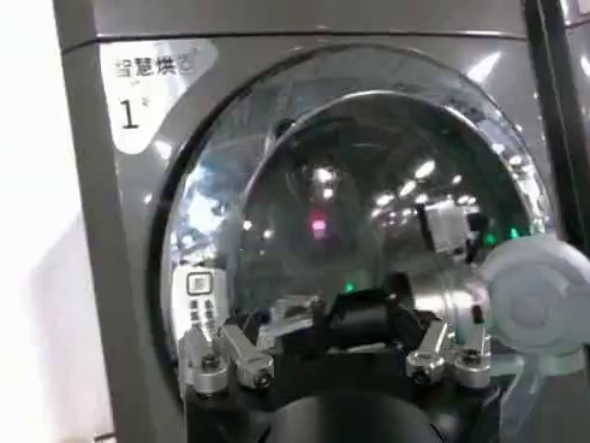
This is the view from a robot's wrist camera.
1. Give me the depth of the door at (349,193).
0.508 m
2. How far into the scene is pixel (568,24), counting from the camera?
0.636 m
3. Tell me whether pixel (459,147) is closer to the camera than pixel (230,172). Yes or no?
no
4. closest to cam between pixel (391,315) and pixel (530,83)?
pixel (391,315)
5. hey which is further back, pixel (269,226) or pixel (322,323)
pixel (269,226)
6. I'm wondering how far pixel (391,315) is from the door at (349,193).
0.230 m
